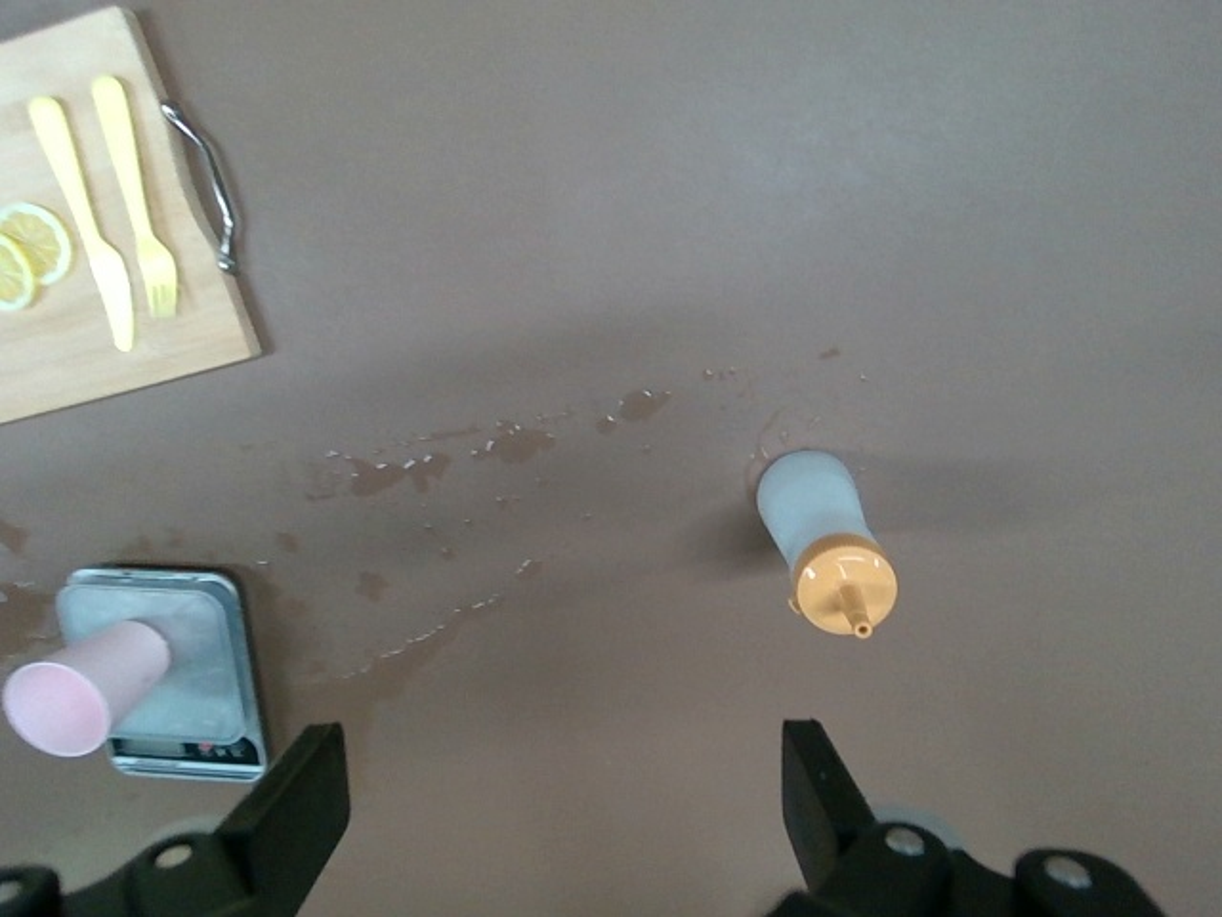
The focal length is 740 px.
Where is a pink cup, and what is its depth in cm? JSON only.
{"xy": [65, 702], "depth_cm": 51.5}
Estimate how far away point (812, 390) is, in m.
0.526
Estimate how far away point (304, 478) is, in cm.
58.6
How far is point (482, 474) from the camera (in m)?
0.569
